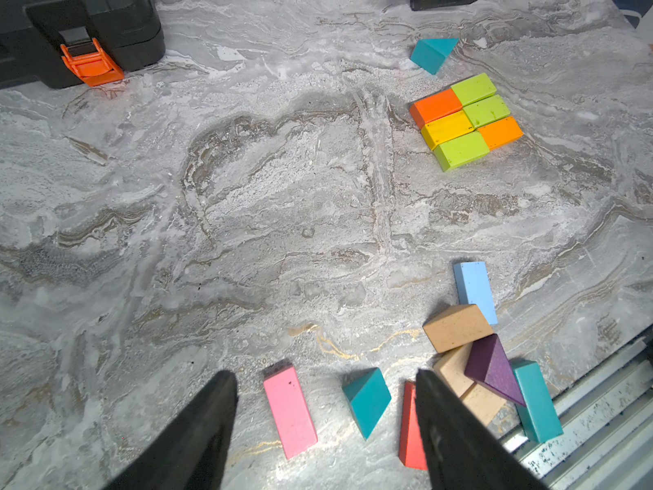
### Estimate depth: the pink block near (289, 411).
24.3 centimetres

### Say the depth of the teal triangle near (434, 54).
34.0 centimetres

### What's the camera depth reading for the six-block panel near (465, 121)?
33.0 centimetres

